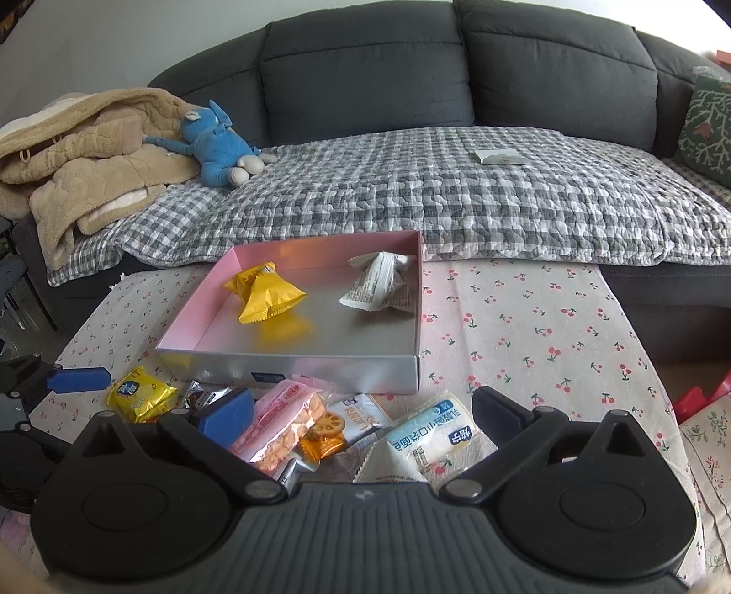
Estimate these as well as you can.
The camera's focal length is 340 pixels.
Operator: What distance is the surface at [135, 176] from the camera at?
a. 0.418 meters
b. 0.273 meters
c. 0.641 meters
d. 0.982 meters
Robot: c
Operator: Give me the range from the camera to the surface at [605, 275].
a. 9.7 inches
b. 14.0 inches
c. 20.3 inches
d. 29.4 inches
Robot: b
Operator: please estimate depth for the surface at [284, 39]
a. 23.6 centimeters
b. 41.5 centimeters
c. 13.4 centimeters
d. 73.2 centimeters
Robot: d
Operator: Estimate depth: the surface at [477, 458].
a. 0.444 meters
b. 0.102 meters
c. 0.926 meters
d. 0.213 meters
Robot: d
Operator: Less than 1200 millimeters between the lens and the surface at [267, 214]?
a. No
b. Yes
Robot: b
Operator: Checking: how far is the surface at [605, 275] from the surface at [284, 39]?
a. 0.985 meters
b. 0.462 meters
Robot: a
